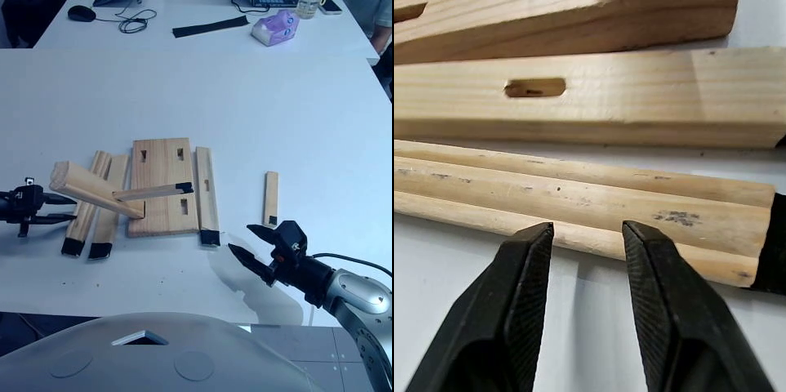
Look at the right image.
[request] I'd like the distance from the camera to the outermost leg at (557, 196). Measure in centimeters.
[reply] The camera is 11.7 cm from the outermost leg at (557, 196).
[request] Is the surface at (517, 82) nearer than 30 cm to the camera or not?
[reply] Yep.
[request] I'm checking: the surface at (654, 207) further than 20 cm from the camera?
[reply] Nope.
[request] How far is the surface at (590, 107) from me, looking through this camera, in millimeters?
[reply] The camera is 124 mm from the surface at (590, 107).
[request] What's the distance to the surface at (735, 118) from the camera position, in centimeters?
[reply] Depth: 10.9 cm.
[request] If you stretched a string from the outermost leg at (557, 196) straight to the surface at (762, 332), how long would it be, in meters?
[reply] Approximately 0.103 m.
